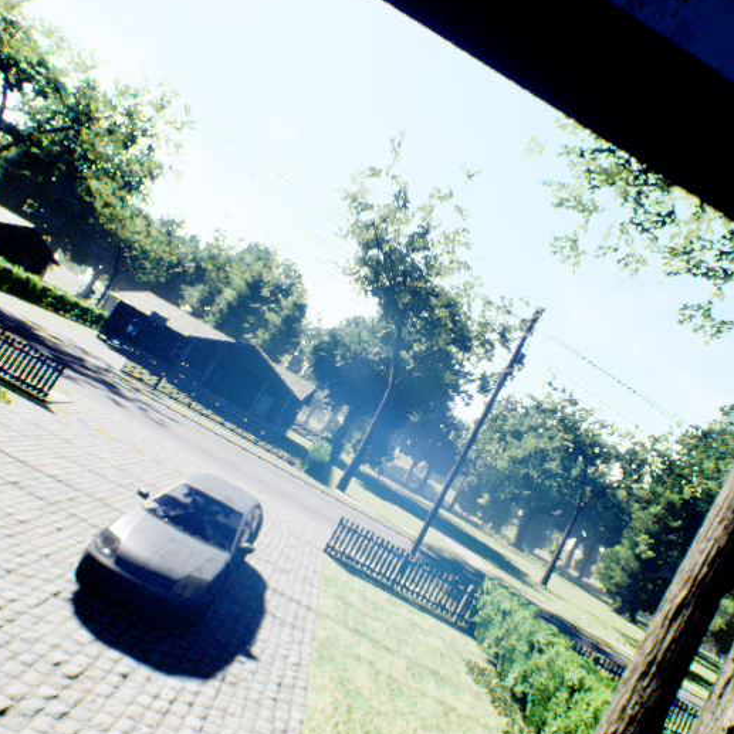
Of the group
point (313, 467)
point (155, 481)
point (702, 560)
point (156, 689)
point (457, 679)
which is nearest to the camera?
point (156, 689)

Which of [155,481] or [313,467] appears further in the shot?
[313,467]

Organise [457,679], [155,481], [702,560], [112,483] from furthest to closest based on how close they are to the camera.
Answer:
1. [155,481]
2. [112,483]
3. [457,679]
4. [702,560]

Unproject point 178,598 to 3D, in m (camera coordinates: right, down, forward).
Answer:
(-2.59, 3.21, 6.28)

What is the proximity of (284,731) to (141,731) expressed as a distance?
6.16 feet

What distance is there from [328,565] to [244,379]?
35902 mm

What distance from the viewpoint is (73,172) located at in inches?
1391

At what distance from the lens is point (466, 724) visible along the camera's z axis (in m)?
8.27

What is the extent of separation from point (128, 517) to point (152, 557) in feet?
3.11

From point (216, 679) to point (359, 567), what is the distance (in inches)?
366

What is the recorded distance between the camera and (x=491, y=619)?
13281mm

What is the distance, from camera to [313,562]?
42.9 feet

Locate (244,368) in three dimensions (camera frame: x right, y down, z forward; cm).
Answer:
(-1223, 33, 4705)

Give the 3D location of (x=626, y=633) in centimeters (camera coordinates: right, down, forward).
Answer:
(2549, 2623, 4166)

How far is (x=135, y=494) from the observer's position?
11.2m

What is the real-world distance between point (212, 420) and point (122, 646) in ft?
89.7

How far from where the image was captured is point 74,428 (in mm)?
13887

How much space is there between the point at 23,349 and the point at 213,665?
13275 mm

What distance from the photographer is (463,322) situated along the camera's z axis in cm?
4059

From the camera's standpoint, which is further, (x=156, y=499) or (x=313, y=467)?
(x=313, y=467)

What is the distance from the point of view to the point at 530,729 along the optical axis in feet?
30.9

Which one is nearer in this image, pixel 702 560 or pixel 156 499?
pixel 702 560

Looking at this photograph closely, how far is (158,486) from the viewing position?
41.5ft
